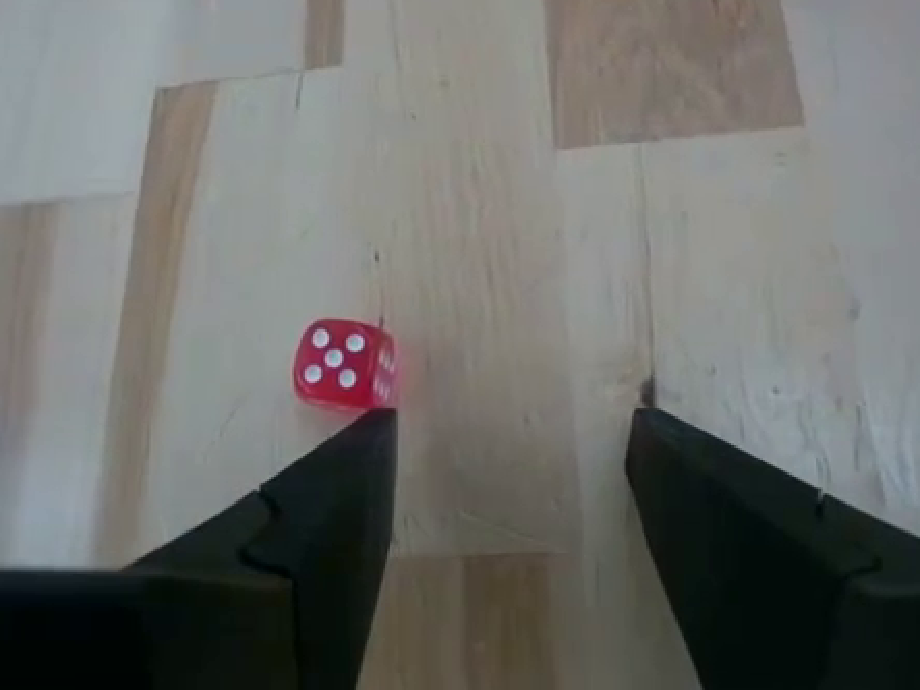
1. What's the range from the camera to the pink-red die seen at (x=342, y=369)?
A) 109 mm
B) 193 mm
A) 109 mm
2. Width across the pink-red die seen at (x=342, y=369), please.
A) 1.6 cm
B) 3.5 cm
A) 1.6 cm
